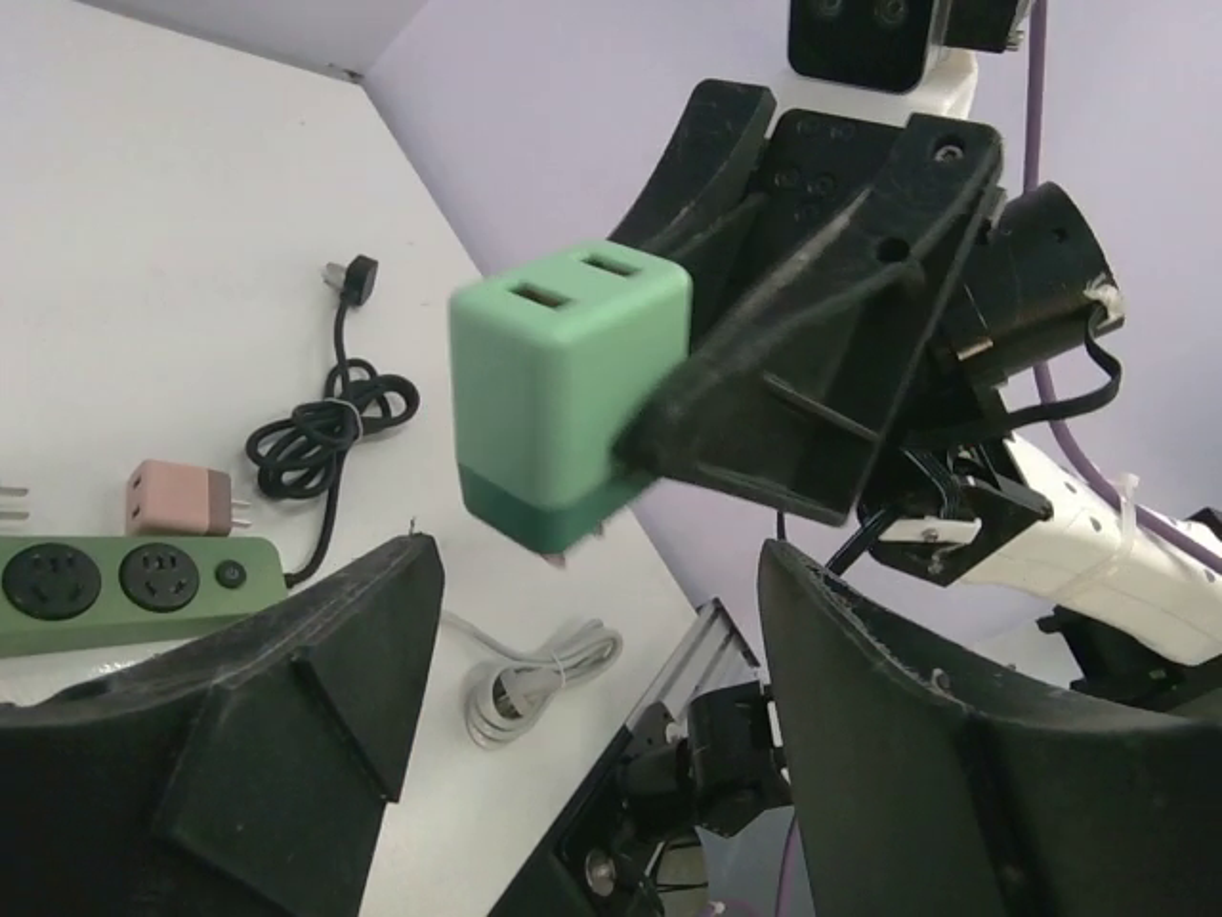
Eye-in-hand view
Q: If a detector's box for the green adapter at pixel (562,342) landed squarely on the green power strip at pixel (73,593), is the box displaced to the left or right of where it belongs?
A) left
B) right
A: A
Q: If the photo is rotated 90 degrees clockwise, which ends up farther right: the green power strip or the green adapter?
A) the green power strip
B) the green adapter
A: B
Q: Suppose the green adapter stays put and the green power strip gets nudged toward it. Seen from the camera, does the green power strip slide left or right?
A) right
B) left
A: A
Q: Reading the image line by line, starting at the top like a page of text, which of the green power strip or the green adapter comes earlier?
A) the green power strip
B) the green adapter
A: B
